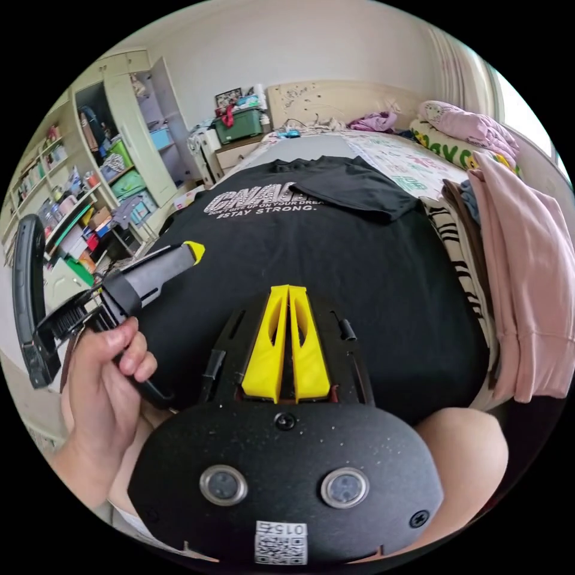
true distance pixel (425,300) to pixel (333,335)	0.168 m
measured distance pixel (209,294) to pixel (387,220)	0.317 m
camera-to-pixel (364,188) distance	0.314 m
sensor-to-pixel (425,300) distance	0.164 m
true distance pixel (290,188) to pixel (236,295)	0.304 m
range to pixel (236,295)	0.218 m
distance from camera to pixel (387,220)	0.249 m
